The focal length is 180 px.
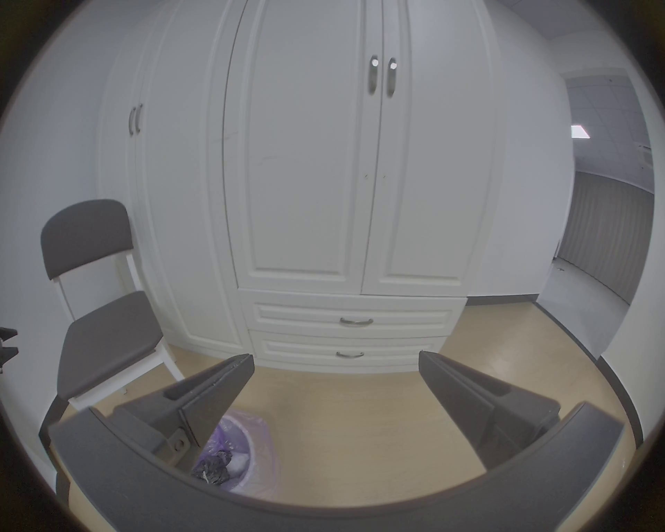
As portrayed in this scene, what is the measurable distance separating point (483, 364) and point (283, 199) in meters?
1.234

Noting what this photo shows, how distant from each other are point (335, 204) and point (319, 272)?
20.0 cm

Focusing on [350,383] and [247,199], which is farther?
[350,383]

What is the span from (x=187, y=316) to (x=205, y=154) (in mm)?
638

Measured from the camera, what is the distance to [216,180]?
40.9cm

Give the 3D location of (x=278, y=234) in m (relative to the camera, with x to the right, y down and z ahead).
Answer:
(-0.150, -0.088, 0.478)

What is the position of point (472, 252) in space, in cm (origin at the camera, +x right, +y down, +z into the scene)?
(44.7, -4.5, 48.6)

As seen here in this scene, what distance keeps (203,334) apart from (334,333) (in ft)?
1.925

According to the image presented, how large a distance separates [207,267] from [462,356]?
1.275 meters

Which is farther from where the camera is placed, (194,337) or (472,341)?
(472,341)

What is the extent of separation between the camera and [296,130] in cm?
36.5

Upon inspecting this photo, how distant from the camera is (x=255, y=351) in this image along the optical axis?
687 millimetres

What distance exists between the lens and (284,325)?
610mm

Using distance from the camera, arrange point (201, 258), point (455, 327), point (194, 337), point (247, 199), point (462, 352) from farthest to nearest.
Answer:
point (455, 327), point (462, 352), point (194, 337), point (201, 258), point (247, 199)

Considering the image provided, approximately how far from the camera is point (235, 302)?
578mm

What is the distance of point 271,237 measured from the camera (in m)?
0.480

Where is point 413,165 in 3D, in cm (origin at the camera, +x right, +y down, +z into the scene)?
(20.3, -25.6, 39.4)

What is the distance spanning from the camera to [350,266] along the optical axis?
0.516 metres

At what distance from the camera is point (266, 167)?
40.3cm

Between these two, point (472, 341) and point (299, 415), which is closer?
point (299, 415)

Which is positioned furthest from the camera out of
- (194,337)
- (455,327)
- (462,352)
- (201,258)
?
(455,327)

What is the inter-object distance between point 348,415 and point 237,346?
1.766 ft

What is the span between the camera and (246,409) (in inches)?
21.49
